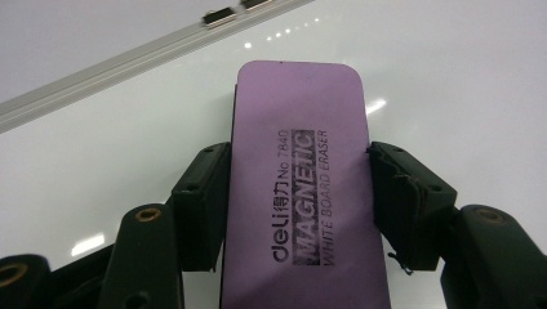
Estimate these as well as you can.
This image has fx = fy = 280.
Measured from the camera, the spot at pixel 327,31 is 16 centimetres away.
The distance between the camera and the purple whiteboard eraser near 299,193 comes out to 8 centimetres.
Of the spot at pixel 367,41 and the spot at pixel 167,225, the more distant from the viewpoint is the spot at pixel 367,41.
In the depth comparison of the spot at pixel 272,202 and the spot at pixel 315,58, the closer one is the spot at pixel 272,202.
